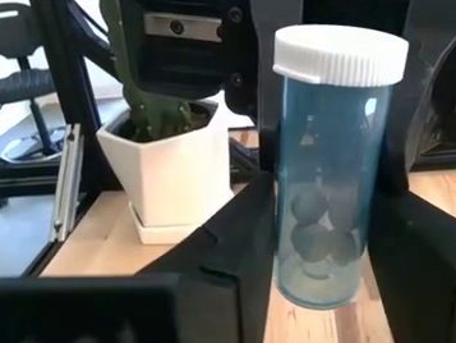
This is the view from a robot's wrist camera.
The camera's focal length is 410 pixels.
Q1. What about the blue bottle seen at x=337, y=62, within 20 mm of the jaw tips?
(A) No
(B) Yes
A1. A

